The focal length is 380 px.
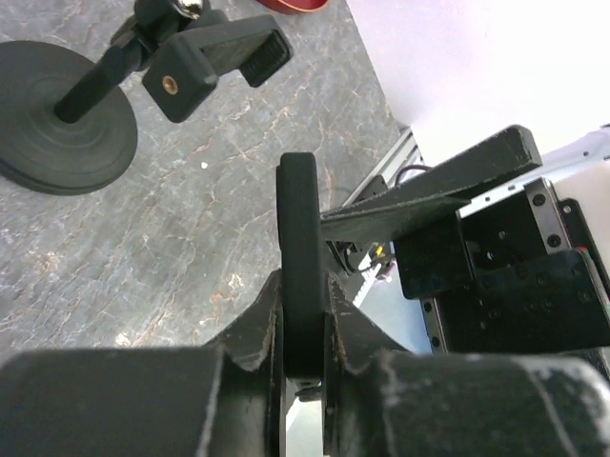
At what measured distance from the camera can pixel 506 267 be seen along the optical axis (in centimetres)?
17.4

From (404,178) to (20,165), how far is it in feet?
1.964

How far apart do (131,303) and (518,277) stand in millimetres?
275

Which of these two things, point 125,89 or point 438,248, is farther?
point 125,89

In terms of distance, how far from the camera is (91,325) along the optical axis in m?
0.276

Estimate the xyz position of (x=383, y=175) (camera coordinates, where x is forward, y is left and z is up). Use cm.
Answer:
(66.1, -12.9, 9.6)

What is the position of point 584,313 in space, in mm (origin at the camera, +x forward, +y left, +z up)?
(148, -110, -34)

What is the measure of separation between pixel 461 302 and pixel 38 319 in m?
0.272

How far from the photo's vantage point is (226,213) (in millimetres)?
387

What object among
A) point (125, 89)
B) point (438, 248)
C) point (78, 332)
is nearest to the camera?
point (438, 248)

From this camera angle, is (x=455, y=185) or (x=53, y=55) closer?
(x=455, y=185)

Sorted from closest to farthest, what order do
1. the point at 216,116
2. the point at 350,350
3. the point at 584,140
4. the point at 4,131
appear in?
the point at 350,350
the point at 4,131
the point at 216,116
the point at 584,140

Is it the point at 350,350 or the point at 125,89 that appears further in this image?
the point at 125,89

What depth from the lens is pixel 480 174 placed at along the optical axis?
0.170 metres

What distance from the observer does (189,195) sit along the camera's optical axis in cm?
35.6

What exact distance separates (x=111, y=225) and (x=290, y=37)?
0.366 m

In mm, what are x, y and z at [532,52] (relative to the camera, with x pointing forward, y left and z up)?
(608, -366, 292)

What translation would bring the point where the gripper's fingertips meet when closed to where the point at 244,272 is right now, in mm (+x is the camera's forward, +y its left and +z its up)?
(245, 68, -27)

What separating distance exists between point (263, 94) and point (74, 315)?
1.039 feet

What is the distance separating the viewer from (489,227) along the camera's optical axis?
19.5 centimetres

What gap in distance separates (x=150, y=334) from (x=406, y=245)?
22.2 cm

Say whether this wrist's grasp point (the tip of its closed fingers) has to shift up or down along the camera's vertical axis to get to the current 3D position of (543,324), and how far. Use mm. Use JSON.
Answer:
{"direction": "down", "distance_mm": 22}

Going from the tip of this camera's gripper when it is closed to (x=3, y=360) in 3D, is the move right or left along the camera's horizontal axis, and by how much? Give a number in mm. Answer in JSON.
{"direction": "left", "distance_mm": 26}

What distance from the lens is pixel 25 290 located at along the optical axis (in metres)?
0.248

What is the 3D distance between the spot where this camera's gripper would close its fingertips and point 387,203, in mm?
61

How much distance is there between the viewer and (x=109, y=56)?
17.2cm

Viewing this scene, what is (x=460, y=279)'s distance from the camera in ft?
0.638
